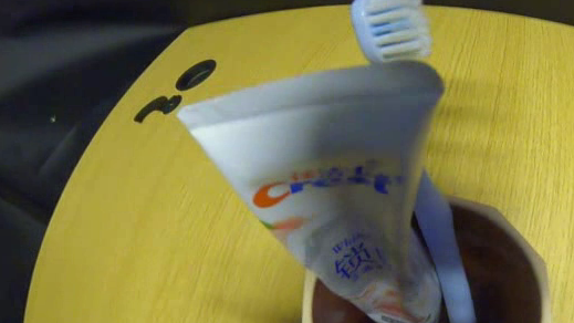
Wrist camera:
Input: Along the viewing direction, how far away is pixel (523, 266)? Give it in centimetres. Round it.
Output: 8
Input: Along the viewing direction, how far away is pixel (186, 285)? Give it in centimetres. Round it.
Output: 24
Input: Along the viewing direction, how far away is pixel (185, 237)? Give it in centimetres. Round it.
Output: 26
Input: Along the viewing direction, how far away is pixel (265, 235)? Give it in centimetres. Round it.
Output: 24
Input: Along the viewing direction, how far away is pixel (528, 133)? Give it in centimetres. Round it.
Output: 22
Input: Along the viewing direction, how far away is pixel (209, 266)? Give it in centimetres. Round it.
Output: 24
